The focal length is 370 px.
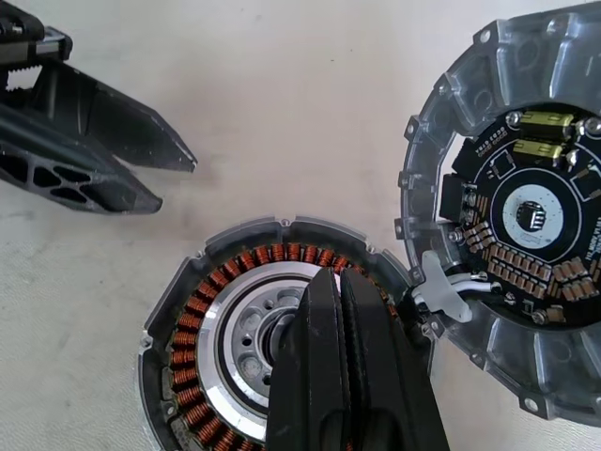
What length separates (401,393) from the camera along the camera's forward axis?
5.9 cm

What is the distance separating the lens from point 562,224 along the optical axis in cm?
8.4

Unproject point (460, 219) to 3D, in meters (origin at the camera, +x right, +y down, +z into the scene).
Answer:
(0.047, -0.002, 0.109)

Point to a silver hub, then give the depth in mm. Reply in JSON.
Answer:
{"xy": [225, 319], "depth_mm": 123}

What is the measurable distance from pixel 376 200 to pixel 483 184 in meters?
0.079

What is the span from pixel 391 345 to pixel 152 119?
0.142 metres

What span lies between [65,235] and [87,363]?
6.3 centimetres

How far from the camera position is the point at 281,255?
138 millimetres

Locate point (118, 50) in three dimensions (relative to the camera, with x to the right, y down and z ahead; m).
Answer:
(-0.127, -0.123, 0.259)

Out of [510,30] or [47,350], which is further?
[47,350]

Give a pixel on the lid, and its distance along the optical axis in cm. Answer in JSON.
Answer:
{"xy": [526, 217], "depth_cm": 9.1}

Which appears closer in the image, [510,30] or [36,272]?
[510,30]

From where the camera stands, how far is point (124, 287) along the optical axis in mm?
153

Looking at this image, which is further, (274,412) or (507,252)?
(507,252)

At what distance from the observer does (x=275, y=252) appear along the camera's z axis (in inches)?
5.46

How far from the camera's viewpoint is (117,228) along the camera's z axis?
0.170 m

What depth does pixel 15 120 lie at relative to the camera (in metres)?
0.113

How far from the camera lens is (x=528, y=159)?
0.088m

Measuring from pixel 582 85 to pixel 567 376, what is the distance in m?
0.061
